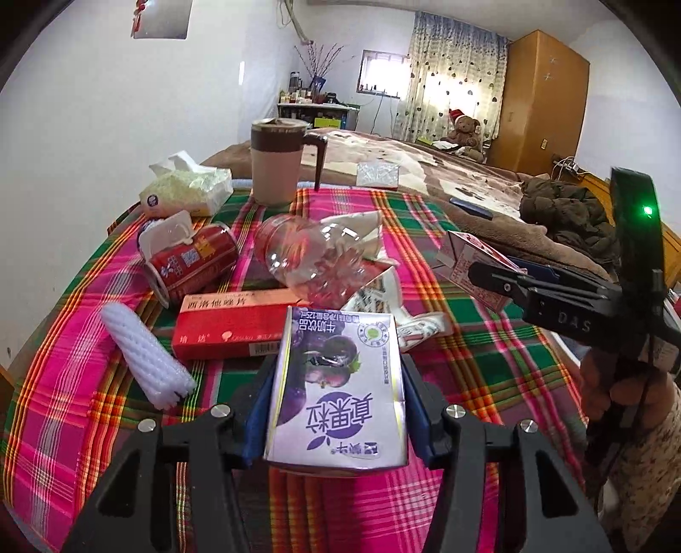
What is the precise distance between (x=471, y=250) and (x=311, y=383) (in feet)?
0.508

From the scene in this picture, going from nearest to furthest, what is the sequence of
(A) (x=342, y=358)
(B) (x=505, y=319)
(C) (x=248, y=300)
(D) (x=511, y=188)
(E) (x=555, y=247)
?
(A) (x=342, y=358) < (C) (x=248, y=300) < (B) (x=505, y=319) < (E) (x=555, y=247) < (D) (x=511, y=188)

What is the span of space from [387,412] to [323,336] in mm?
40

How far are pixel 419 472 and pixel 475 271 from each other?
0.465ft

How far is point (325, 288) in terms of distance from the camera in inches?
6.94

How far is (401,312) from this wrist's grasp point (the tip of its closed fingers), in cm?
11.0

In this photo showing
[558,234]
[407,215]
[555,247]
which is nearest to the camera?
[407,215]

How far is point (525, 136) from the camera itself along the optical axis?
1.335 meters

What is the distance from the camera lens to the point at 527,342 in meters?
0.224

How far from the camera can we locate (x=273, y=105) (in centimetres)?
189.9

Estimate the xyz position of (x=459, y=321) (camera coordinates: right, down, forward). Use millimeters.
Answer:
(121, 26, 239)

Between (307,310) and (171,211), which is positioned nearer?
(307,310)

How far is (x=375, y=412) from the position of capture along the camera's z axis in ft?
0.284

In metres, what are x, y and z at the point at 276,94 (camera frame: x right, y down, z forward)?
(-0.556, -1.838, 1.853)

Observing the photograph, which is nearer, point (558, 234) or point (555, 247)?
point (555, 247)

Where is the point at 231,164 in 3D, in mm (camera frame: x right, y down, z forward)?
(-311, -385, 664)

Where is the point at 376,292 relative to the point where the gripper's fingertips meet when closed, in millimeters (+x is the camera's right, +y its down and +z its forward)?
(31, -37, 74)

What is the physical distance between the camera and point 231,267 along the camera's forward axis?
0.241 meters

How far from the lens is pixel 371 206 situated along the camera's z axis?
425 millimetres

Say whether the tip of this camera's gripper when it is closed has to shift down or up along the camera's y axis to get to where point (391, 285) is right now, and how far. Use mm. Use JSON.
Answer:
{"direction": "up", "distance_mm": 42}

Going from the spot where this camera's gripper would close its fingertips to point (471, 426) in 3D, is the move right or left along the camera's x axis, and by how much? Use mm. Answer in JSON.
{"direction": "right", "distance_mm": 42}

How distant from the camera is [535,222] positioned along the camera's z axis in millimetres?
743

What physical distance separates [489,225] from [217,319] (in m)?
0.681

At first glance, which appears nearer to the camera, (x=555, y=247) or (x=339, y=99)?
(x=555, y=247)

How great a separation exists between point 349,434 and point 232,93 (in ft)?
6.761

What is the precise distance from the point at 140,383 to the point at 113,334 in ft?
0.182

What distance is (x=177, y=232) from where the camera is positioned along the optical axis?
0.732ft
